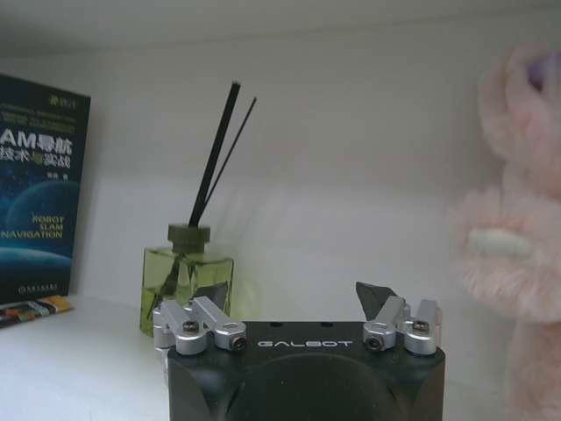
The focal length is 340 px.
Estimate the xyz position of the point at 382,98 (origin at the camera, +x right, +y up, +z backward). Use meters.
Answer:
(0.107, 0.115, -0.343)

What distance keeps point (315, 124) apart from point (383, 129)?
0.072 meters

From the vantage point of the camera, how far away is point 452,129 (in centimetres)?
31.8

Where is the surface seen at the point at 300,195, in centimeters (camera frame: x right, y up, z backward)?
(2.6, 2.0, -38.0)

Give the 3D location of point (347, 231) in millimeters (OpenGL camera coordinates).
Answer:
(75, -20, -360)

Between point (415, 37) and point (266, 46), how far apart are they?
160 mm

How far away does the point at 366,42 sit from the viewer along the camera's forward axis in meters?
0.348

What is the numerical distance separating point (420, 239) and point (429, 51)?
18.1 cm

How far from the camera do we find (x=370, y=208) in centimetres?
35.2

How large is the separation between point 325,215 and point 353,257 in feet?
0.174

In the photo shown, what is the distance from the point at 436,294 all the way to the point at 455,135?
15.0 centimetres

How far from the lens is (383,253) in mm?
346

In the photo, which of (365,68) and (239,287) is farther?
(239,287)

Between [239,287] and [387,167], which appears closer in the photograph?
[387,167]

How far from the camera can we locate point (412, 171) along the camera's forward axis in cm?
33.5

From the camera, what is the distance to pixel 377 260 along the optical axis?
1.143 ft

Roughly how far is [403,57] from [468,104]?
7.7cm

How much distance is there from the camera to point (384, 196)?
34.6 cm

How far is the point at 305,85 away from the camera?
1.223ft

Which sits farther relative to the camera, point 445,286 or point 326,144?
point 326,144

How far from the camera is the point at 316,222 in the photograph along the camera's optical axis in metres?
0.374
